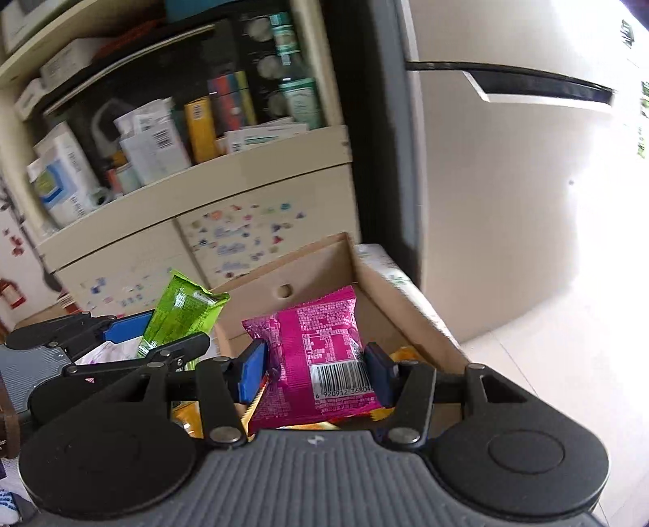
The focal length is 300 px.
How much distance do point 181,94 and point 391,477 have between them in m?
0.505

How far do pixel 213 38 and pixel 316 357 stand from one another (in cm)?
46.5

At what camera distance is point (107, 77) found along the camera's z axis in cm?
31.4

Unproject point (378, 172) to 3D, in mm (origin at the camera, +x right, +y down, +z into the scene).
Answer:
(111, -186, 508)

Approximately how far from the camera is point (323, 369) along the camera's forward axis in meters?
0.127

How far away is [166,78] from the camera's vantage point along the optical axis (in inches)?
13.69

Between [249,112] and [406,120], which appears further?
[249,112]

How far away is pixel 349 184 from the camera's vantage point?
440 millimetres

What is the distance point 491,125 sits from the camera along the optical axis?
311 mm

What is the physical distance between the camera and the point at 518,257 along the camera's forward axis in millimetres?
485

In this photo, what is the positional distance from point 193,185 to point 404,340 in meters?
0.341

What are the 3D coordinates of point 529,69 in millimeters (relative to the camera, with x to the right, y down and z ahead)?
(295, -287, 261)

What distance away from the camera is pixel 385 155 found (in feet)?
1.522

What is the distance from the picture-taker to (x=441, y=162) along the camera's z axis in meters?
0.339

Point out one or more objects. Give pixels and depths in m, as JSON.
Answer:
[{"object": "cardboard box", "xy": [405, 300], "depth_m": 0.300}, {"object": "pink packet", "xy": [312, 356], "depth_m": 0.131}]

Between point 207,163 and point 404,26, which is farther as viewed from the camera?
point 207,163

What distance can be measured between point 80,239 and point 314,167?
1.266ft
